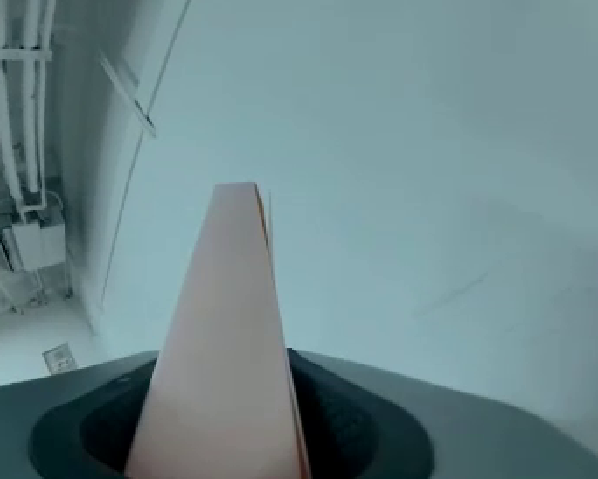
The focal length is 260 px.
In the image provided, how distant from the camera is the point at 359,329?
1.628 feet

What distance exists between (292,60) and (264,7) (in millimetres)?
138

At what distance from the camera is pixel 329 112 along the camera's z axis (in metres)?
0.418

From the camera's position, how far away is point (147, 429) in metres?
0.064

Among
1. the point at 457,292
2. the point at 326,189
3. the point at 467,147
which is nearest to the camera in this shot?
the point at 467,147

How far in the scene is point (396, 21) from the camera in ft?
1.033

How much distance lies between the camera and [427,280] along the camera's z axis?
1.343ft

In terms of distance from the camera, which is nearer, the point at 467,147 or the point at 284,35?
the point at 467,147

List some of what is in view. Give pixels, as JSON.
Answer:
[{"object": "folder", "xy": [219, 371]}]

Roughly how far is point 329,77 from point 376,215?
0.237 metres

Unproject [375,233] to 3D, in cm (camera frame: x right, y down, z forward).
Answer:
(12.4, -0.9, 43.6)

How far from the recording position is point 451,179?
1.158ft

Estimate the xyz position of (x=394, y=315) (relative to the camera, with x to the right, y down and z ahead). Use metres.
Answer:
(0.165, 0.129, 0.453)

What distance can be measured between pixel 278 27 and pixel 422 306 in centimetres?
54.7

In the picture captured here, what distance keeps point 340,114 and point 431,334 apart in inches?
15.24

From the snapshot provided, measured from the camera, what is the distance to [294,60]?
0.418m

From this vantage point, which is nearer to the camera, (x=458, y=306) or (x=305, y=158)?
(x=458, y=306)

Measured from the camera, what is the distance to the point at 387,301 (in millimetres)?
454
